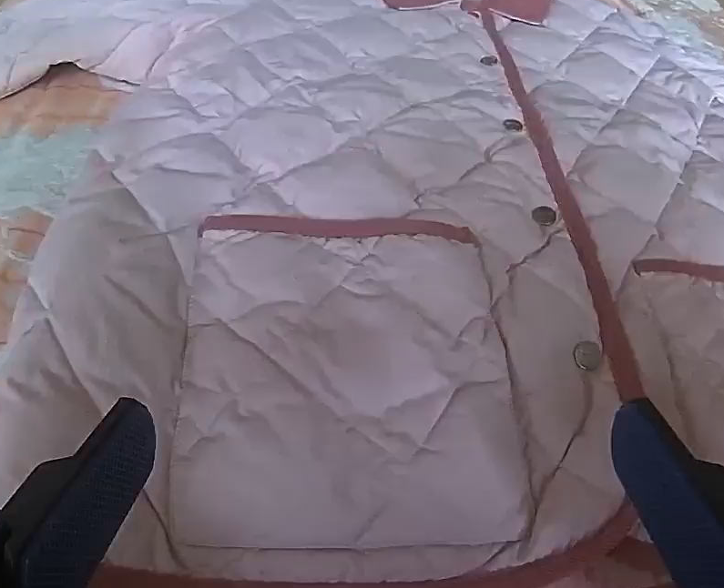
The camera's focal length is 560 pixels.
- What's the depth of the surface at (558, 281) in this frame in inches? Reply in plain English.
- About 11.1 in.
- Does the surface at (204, 320) fall at a range of less than 5.6 in from the camera? Answer yes or no.
- No.
- How far off is the surface at (285, 160) from whoever took this picture in inches? Reply in plain English.
- I'd say 12.8 in.
- does the surface at (596, 534) sit further than 3.4 in away from the lens
Answer yes or no.
- Yes.
- What's the straight distance from the surface at (204, 320) over to the surface at (544, 131) in inches? Reply in plain English.
- Around 10.9 in.
- In three-dimensional space, how far apart are the surface at (596, 534) and the surface at (211, 485) in inches? Reply in plain English.
- The distance is about 6.3 in.
- Depth to the surface at (583, 434), please. Answer in inches. Reply in plain English.
- 9.2 in or so.
